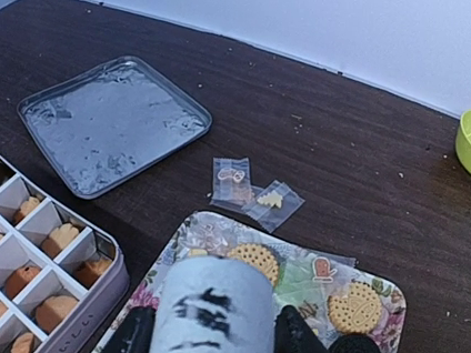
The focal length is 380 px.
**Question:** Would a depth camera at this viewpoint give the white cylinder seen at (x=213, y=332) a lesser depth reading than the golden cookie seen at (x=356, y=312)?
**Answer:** Yes

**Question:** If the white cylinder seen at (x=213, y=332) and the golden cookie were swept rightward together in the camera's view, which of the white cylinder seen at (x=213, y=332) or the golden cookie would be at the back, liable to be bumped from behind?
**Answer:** The white cylinder

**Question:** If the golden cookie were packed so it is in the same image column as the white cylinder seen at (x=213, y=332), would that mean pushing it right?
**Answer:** No

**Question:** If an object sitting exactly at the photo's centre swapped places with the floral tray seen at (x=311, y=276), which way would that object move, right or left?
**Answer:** Right

